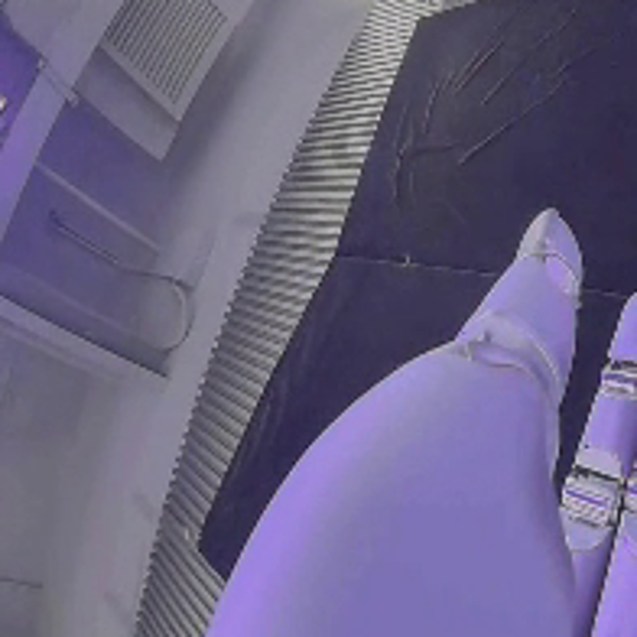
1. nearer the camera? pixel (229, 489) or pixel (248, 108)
It's pixel (229, 489).
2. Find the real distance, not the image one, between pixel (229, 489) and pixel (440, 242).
~0.76 metres
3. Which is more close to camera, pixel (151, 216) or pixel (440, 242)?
That would be pixel (440, 242).
